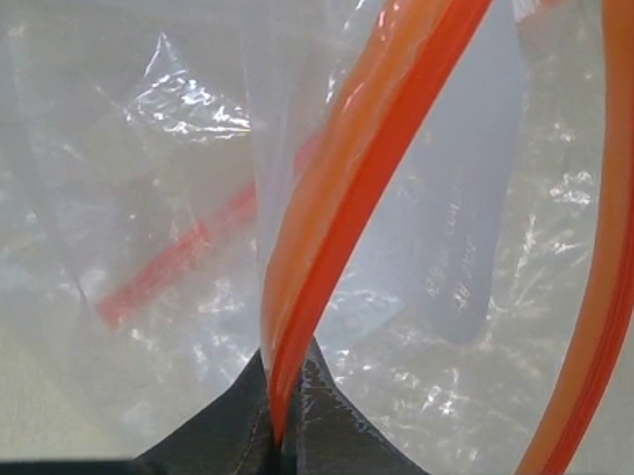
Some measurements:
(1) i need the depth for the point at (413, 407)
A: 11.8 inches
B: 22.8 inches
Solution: A
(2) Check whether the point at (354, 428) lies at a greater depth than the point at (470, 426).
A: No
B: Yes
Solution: A
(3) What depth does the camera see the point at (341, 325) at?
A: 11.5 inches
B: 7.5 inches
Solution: A
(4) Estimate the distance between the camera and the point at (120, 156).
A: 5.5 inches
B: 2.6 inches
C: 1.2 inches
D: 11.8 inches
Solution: D
